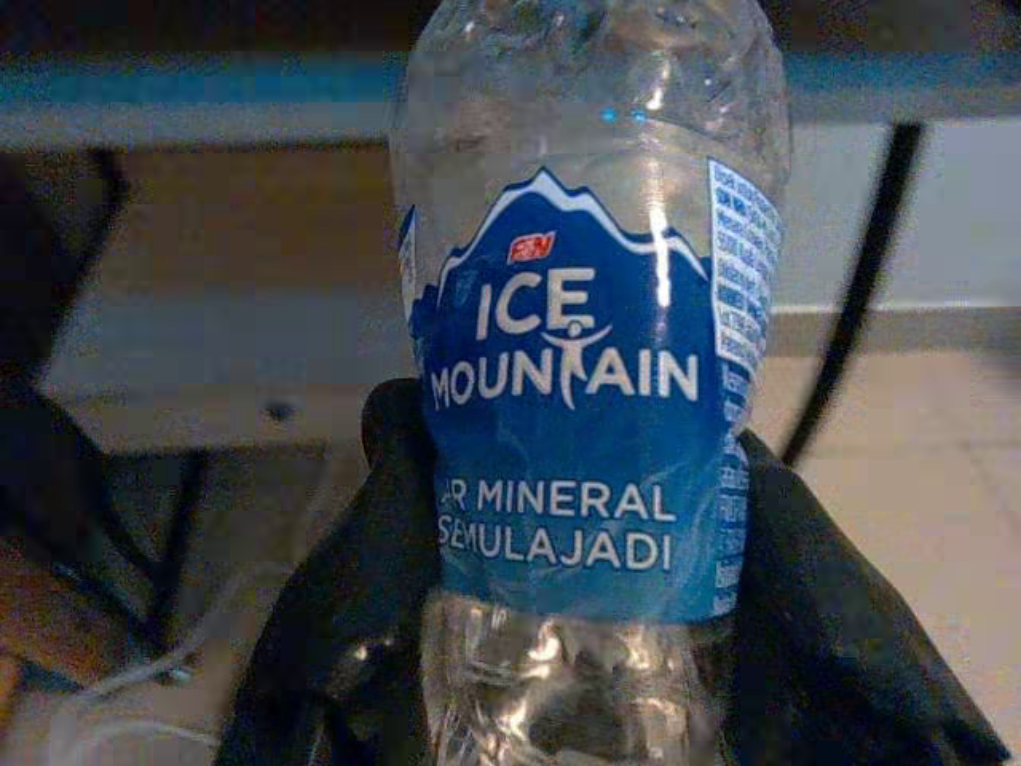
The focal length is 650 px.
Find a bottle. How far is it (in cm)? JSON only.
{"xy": [591, 150], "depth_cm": 6.5}
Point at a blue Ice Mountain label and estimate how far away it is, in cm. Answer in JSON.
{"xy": [583, 402], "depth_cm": 6.0}
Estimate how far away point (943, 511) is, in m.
0.82
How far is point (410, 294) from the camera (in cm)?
7.6
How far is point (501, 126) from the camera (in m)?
0.07
